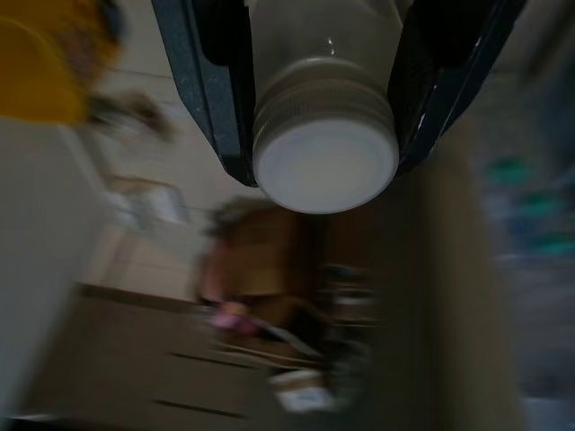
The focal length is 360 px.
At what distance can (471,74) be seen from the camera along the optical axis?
6.5cm

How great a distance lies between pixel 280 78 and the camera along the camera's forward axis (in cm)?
7.9

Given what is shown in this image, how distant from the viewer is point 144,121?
1037mm

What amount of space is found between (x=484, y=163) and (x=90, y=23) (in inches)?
34.35

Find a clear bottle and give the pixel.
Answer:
(324, 135)

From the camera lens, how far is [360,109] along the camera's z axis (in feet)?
0.234

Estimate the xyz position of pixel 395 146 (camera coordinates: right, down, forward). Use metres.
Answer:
(0.023, -0.016, 0.076)

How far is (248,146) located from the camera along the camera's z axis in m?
0.082

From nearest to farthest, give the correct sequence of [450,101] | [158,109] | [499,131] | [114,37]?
[450,101] → [499,131] → [114,37] → [158,109]

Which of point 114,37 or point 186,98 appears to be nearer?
point 186,98

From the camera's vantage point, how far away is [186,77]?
2.57 inches

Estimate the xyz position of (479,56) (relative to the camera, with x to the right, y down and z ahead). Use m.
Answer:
(0.034, -0.029, 0.063)

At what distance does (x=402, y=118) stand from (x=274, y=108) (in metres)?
0.029

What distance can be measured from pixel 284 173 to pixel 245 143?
11 mm

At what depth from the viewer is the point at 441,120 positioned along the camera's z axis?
0.242ft

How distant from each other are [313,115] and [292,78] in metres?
0.013

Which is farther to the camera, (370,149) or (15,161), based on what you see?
(15,161)

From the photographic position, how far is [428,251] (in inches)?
11.26
